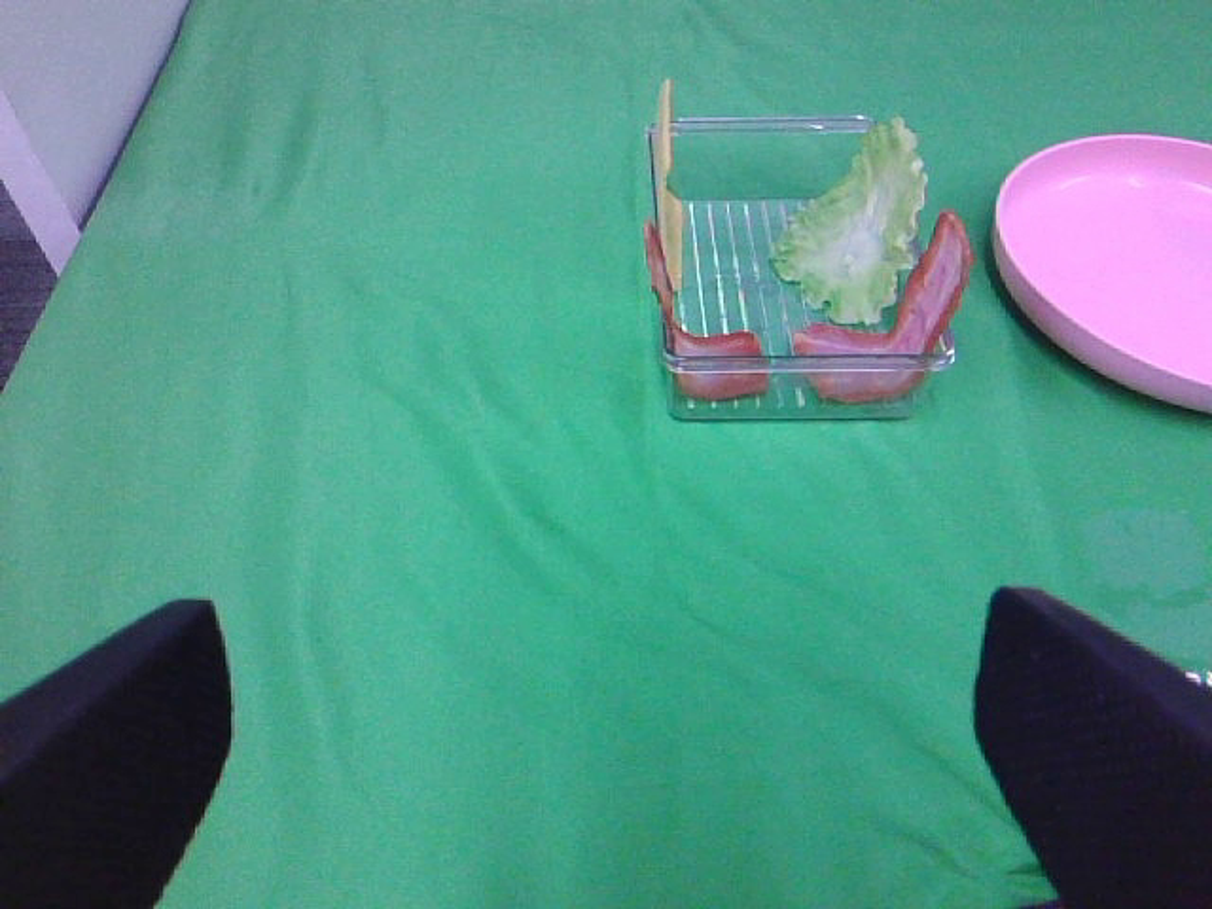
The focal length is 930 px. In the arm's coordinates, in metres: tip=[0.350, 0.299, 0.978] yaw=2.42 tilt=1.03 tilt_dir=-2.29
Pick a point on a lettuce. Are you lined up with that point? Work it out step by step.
Lettuce: at (843, 247)
Where the gripper would land, going straight down: below the image
Offset right in the image ≈ 0.140 m
Offset up in the image ≈ 0.346 m
Image right, in the arm's axes = (cos(yaw), sin(yaw)) = (cos(2.42), sin(2.42)) = (-0.751, 0.661)
Image up, in the arm's axes = (-sin(yaw), cos(yaw)) = (-0.661, -0.751)
Move = offset right × image right + offset up × image up = 0.140 × (-0.751, 0.661) + 0.346 × (-0.661, -0.751) = (-0.334, -0.167) m
New position = tip + move = (0.350, 0.299) + (-0.334, -0.167) = (0.016, 0.132) m
Distance to move = √((-0.334)² + (-0.167)²) = 0.373 m
Lined up (within 0.02 m)? 0.373 ≥ 0.02, so no
